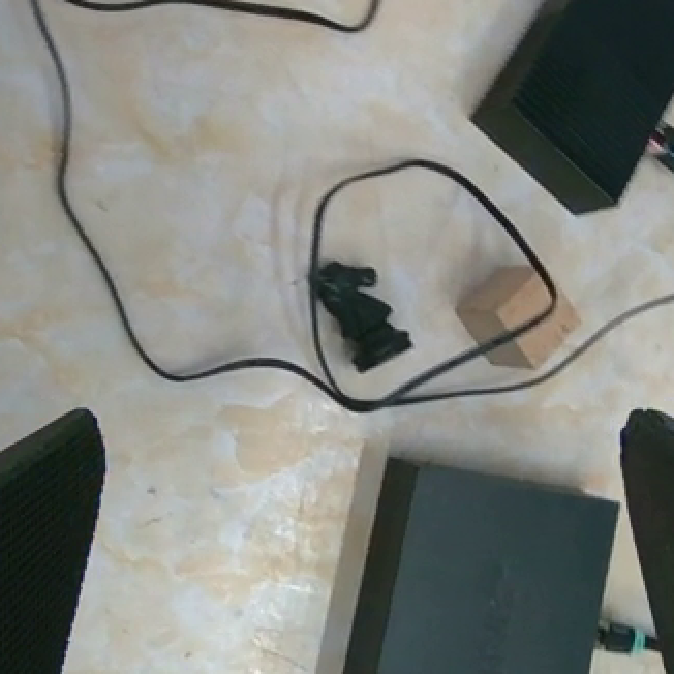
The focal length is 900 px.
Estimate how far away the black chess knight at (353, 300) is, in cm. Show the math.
Real size ≈ 4.1 cm
Opposite edges: (333, 261), (385, 360)
Size in the image = sqrt((385 - 333)^2 + (360 - 261)^2) = 112 px
Distance from the camera = focal length * real size / size in the image = 900 * 4.1 / 112 = 32.9 cm
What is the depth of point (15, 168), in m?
0.29
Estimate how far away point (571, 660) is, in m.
0.36
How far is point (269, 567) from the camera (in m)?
0.33
